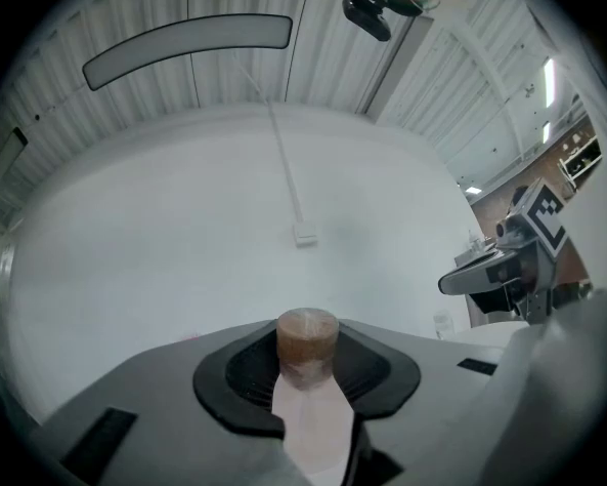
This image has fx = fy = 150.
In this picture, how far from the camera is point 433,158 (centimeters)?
133.1 cm

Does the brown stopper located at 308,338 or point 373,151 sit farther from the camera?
point 373,151

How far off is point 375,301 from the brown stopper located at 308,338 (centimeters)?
62.8 cm

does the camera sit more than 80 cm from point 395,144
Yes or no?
yes

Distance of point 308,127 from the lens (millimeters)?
953 mm

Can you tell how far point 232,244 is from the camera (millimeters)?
563 mm

